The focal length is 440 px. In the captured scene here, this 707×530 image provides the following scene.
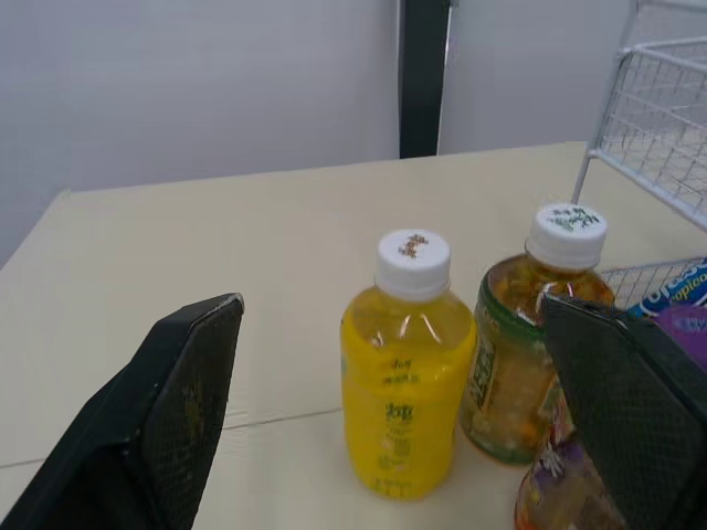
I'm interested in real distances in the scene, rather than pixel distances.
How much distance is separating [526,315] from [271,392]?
7.40 inches

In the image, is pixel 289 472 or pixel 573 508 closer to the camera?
pixel 573 508

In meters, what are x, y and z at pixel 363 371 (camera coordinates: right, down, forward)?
(0.003, 0.047, 0.194)

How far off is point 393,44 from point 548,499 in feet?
2.115

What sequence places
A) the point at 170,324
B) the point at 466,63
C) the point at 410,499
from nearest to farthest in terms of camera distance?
the point at 170,324, the point at 410,499, the point at 466,63

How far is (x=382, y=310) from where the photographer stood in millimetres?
190

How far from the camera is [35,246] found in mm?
483

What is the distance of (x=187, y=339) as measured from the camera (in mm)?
72

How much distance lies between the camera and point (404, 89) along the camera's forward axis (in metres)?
0.679

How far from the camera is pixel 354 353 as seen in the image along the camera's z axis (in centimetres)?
19.5

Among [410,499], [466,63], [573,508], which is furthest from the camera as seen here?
[466,63]

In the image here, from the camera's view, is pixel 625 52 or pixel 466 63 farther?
pixel 466 63

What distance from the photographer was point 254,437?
0.915 ft

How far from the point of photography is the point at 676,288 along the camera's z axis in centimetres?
26.5

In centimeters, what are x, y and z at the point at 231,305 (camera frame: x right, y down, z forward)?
(-2.7, 0.8, 9.2)

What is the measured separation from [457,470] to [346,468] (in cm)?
6.7

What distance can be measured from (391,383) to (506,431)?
94mm

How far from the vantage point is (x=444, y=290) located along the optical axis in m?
0.182

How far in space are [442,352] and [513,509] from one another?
12.3cm

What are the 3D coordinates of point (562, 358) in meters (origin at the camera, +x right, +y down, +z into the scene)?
(0.044, 0.020, 0.092)

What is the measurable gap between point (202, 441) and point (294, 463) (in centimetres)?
21.1

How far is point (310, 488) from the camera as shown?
25.3 cm

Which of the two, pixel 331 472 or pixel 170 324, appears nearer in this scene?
pixel 170 324
